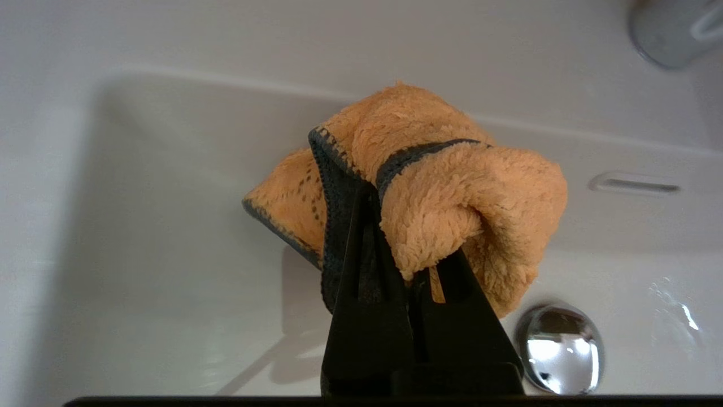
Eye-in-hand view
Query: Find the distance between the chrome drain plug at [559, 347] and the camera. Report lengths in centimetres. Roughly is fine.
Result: 29
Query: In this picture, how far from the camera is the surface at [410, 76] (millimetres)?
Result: 199
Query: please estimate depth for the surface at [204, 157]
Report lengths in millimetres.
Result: 201
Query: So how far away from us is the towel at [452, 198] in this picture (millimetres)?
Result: 89
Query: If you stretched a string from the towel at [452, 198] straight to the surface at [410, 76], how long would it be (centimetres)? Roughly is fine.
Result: 13
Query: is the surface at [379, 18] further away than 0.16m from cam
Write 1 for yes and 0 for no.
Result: 1
